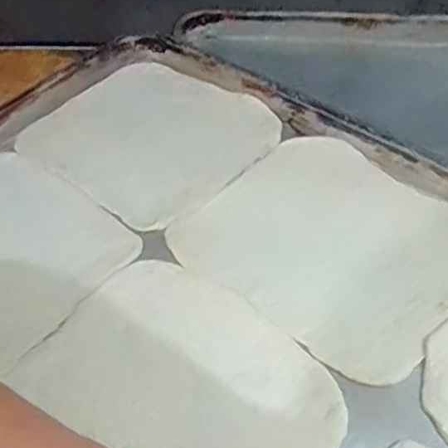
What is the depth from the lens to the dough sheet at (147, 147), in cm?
54.4
